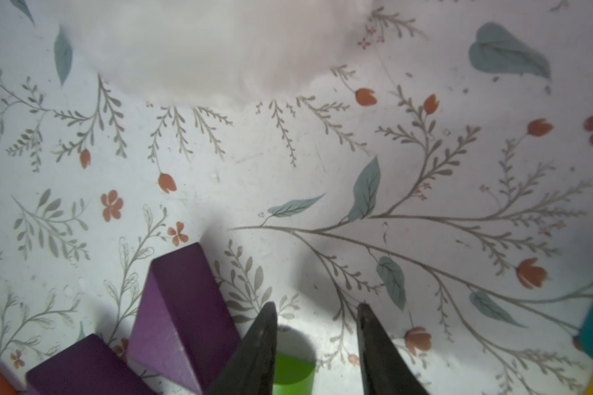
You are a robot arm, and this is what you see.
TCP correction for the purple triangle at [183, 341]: Left 0.054 m, then down 0.003 m.
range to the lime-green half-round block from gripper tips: 0.034 m.
